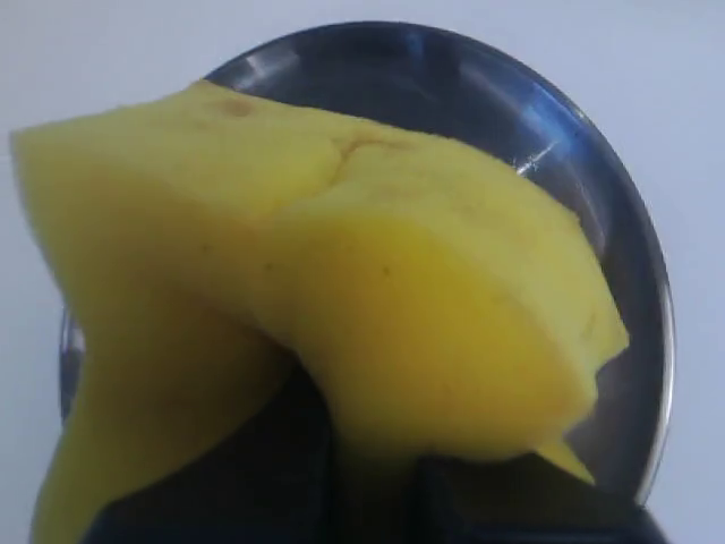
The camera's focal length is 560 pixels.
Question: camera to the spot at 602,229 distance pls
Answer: Approximately 0.202m

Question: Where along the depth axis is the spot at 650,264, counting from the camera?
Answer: Approximately 0.194m

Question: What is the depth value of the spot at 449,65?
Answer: Approximately 0.231m

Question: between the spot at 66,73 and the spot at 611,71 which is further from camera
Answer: The spot at 66,73

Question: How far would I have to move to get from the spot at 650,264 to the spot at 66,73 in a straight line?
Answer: Approximately 0.326m

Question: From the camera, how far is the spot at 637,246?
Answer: Approximately 0.196m

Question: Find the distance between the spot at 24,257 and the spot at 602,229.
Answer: Approximately 0.292m

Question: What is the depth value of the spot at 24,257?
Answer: Approximately 0.310m

